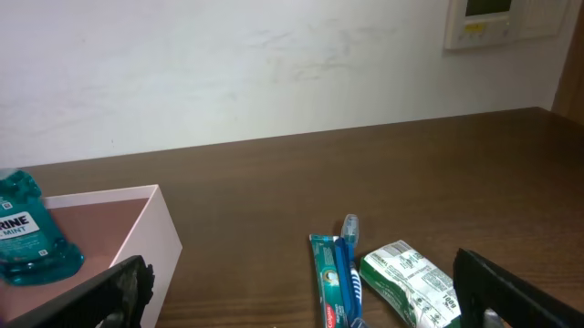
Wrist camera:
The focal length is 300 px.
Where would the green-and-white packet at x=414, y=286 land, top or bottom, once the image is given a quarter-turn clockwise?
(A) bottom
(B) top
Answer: A
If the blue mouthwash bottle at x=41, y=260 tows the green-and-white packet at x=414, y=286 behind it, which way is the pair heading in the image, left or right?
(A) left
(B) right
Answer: A
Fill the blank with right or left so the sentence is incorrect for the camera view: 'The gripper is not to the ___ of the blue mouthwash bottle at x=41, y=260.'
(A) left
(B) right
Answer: B
